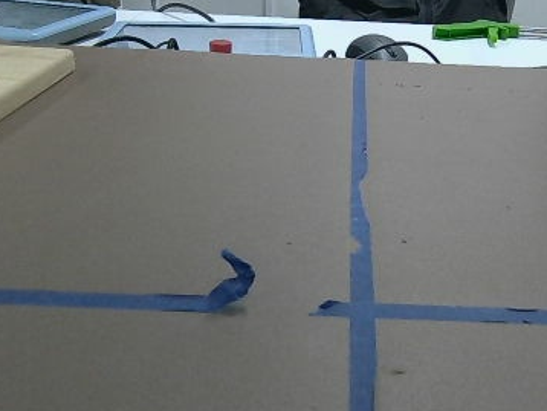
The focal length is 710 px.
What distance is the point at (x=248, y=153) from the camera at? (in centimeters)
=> 43.8
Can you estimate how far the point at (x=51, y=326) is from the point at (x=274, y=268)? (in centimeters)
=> 9.3
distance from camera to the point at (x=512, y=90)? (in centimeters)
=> 56.7
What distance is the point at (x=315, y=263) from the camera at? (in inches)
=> 12.6
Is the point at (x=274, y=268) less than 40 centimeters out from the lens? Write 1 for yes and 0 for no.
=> 1
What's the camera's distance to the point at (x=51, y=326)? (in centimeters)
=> 28.2
